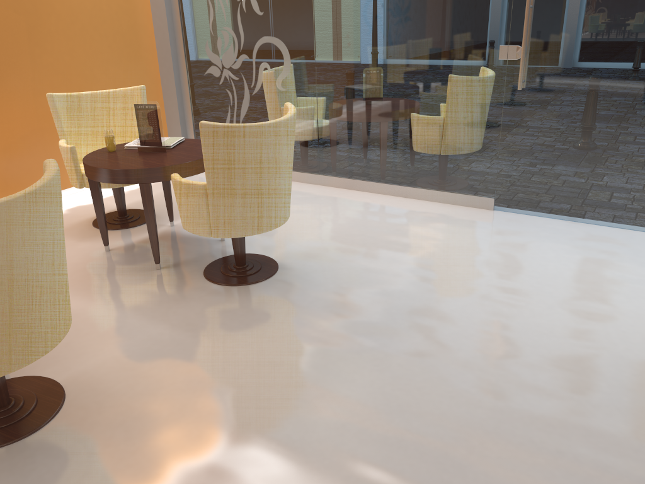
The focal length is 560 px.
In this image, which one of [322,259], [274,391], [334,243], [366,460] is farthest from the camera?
[334,243]

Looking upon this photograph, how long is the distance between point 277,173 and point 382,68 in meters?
1.92

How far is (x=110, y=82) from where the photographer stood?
17.3 ft

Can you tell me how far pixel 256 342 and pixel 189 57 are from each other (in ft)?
12.4

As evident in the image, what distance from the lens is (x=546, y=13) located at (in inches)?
150

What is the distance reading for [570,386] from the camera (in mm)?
2389

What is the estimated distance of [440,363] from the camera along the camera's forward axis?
2.58 m

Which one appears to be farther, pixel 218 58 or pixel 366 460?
pixel 218 58

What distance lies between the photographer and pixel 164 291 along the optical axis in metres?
3.34

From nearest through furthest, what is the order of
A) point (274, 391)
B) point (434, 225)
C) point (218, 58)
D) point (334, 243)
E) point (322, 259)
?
point (274, 391) → point (322, 259) → point (334, 243) → point (434, 225) → point (218, 58)

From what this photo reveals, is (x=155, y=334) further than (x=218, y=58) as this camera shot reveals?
No

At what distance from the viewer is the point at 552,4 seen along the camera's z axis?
12.4 ft

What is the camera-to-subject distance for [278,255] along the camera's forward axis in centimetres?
378

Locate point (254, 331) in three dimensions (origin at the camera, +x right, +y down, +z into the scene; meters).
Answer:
(-0.35, 0.46, 2.89)

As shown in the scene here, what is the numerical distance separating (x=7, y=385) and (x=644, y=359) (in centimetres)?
289

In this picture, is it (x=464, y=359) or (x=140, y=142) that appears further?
(x=140, y=142)

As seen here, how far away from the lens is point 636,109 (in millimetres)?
3729

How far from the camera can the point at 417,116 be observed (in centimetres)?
455

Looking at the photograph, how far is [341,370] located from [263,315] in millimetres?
658

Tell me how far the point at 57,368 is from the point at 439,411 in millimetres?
1763

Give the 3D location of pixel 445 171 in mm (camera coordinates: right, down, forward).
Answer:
(1010, -581, 4581)

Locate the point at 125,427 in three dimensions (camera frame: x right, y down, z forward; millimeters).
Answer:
(-788, 743, 2237)

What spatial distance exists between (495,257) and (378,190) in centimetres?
157
